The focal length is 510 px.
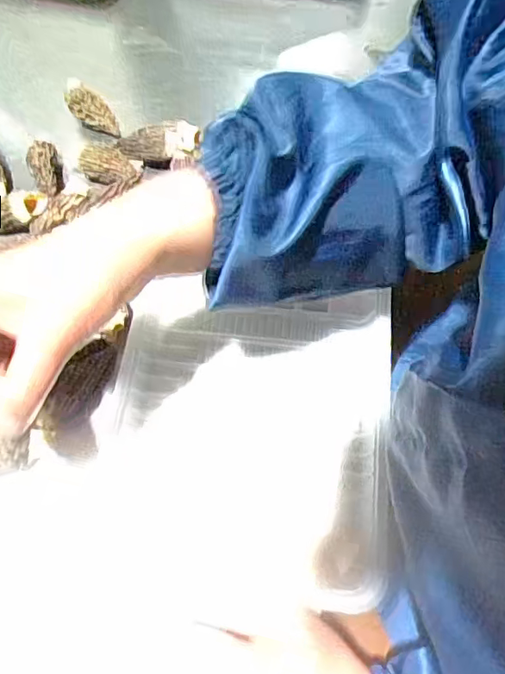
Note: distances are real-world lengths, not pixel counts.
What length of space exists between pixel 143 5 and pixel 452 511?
2.297 feet

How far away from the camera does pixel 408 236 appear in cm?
30.1

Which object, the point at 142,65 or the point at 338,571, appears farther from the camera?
the point at 142,65

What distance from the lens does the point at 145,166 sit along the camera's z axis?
1.707ft

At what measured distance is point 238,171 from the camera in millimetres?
271

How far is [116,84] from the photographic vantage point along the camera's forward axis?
0.572m

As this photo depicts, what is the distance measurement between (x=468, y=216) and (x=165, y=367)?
9.91 inches

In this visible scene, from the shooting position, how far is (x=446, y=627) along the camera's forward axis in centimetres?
21.4

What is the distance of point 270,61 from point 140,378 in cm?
50.6

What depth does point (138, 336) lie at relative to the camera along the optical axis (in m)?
0.421

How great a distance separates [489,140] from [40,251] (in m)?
0.243

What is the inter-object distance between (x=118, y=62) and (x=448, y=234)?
471mm

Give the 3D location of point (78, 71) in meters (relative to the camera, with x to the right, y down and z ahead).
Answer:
(-0.196, -0.299, 0.574)

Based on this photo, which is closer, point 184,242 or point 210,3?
point 184,242

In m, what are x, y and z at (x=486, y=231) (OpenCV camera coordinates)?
(0.140, -0.063, 0.305)

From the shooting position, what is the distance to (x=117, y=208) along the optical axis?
27.0cm

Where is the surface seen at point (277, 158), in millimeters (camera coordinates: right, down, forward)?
(13, -93, 264)

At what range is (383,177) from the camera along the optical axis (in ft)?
0.899

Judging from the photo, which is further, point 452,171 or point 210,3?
point 210,3

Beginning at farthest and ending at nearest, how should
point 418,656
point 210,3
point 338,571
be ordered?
1. point 210,3
2. point 338,571
3. point 418,656

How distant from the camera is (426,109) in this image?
0.273 meters

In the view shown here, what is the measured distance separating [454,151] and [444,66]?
4.5 cm

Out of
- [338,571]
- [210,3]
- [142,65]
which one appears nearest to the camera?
[338,571]
